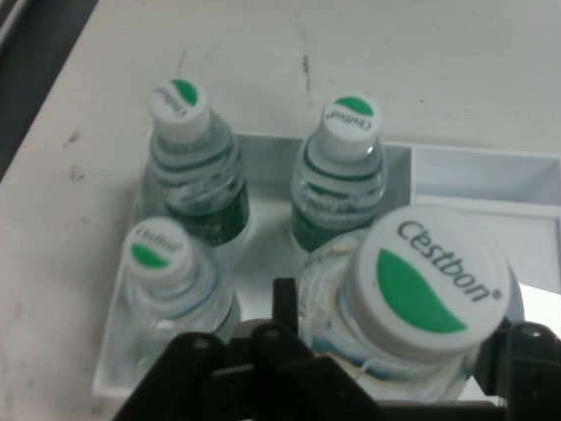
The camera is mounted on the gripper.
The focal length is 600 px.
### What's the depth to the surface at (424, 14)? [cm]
Around 58.2 centimeters

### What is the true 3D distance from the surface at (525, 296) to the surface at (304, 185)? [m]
Around 0.162 meters

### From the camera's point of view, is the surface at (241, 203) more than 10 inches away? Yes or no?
Yes

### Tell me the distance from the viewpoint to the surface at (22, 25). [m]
Around 0.625 meters

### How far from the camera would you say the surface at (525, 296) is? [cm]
Around 39.2 centimeters

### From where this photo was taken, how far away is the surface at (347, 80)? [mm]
Around 553 millimeters

